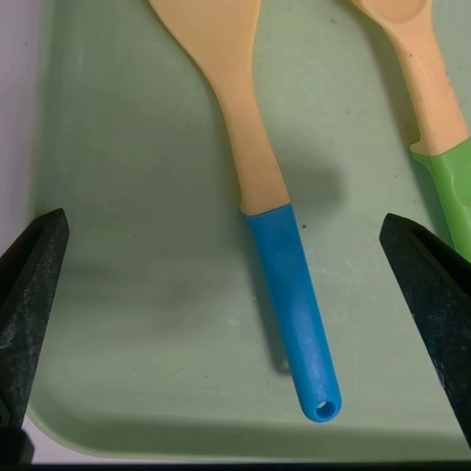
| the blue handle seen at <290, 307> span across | 0.5 inches |
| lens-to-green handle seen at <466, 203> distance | 5.4 inches |
